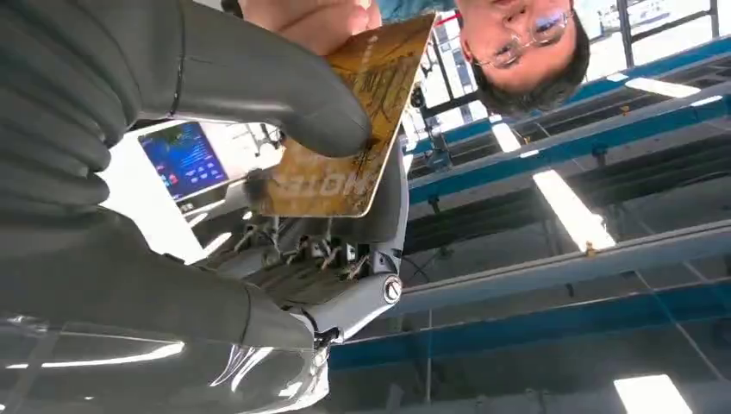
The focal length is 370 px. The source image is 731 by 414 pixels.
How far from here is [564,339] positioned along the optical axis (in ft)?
6.333

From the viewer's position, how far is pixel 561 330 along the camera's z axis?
191.4cm

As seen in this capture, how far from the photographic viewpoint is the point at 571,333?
1902 mm

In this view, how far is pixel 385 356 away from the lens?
2.313 meters

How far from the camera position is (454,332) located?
211.9 cm

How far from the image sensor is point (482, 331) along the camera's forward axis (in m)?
2.064
